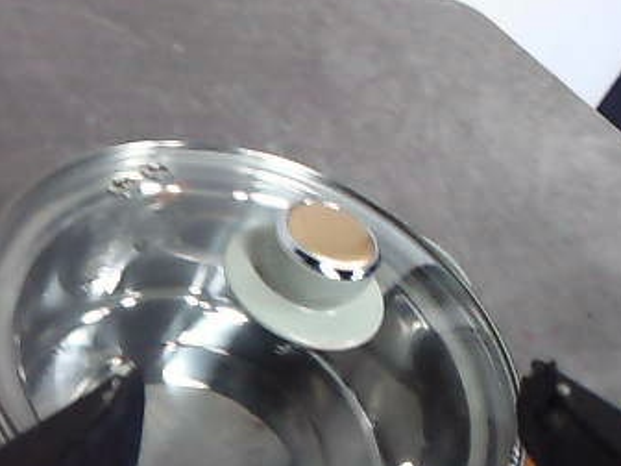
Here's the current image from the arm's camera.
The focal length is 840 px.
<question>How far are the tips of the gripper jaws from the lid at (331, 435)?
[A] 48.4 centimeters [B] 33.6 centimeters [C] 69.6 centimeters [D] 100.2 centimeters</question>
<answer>B</answer>
